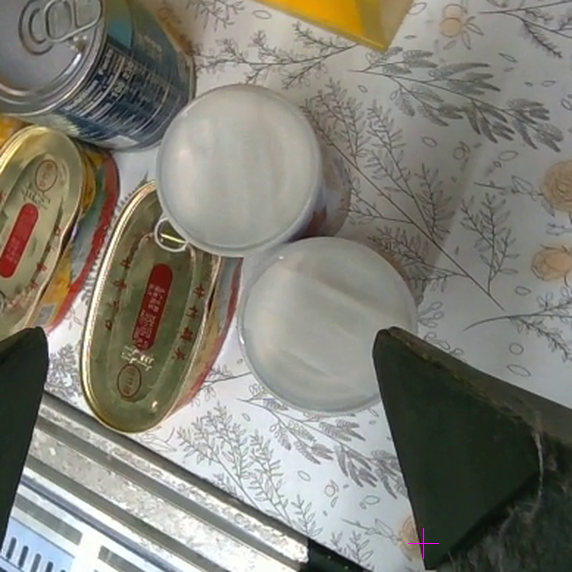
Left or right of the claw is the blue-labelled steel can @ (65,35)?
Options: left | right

left

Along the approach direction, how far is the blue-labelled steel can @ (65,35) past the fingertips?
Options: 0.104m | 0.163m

0.163m

